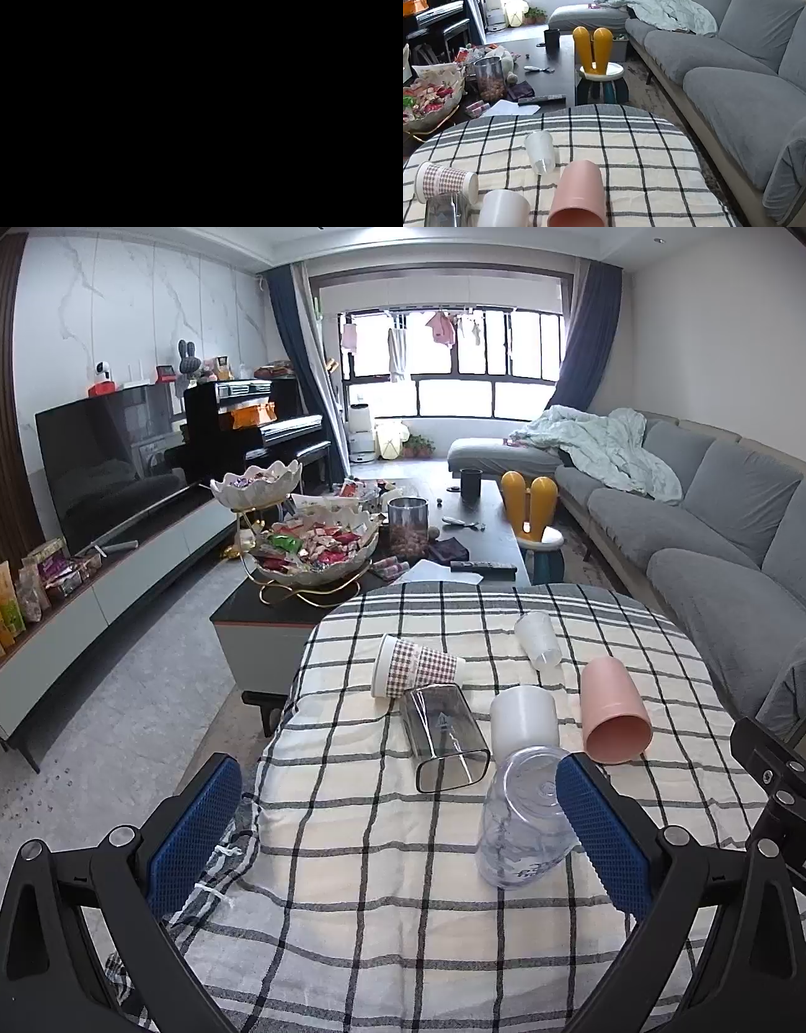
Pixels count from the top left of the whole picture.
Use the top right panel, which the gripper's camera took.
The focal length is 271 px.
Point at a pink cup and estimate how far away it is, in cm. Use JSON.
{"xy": [577, 207], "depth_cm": 30.9}
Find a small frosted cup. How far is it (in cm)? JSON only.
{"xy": [539, 151], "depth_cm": 45.3}
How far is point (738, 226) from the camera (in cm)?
34.5
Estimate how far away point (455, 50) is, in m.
2.713
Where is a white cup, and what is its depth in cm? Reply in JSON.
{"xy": [505, 220], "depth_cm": 31.7}
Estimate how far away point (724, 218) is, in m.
0.360
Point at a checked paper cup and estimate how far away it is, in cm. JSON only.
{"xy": [446, 185], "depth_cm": 37.4}
